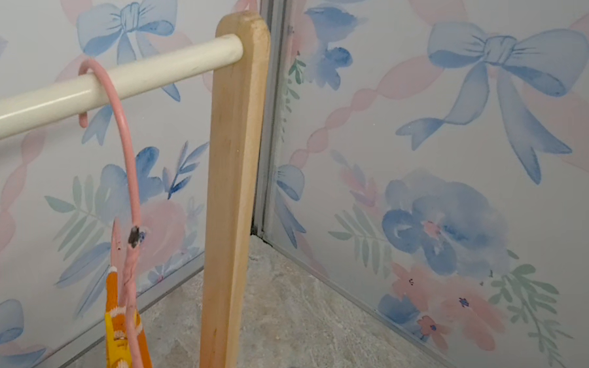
- Is the spot at (453, 158) nearer to the camera than the spot at (0, 7), or the other way round? Reply in plain English.
- The nearer one is the spot at (0, 7).
- the depth at the spot at (286, 160)? Reply in plain English.
- 0.764 meters.
- Depth reading at the spot at (105, 264)? Reply in plain English.
- Close to 0.580 meters.
